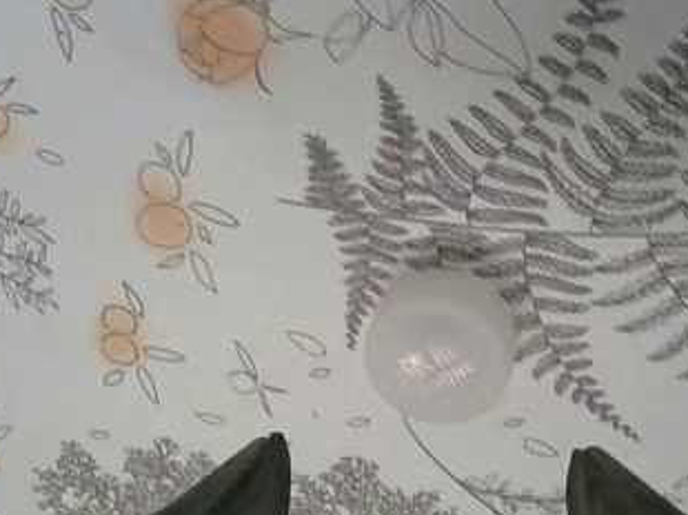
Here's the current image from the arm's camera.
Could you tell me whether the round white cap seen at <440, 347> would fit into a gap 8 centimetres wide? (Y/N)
Y
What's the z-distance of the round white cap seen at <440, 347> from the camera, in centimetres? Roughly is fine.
Around 20 centimetres
